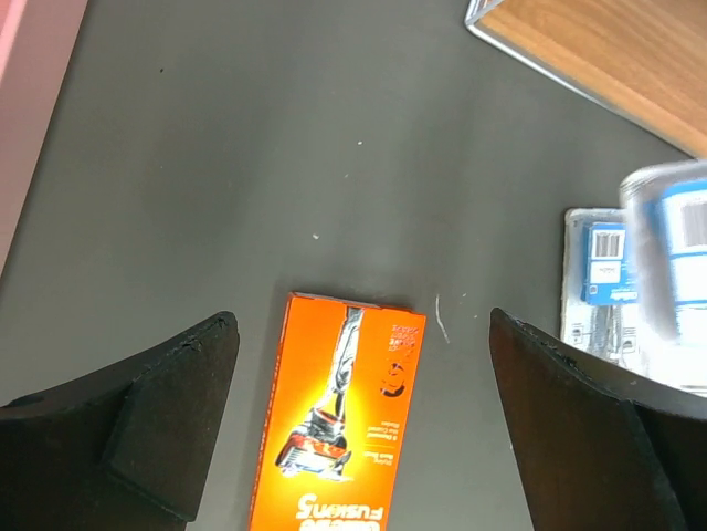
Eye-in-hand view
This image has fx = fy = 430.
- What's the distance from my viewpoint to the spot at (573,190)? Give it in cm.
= 37.2
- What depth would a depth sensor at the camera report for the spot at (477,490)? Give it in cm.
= 36.9
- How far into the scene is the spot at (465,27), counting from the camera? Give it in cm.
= 33.2
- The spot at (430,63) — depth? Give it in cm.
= 32.6
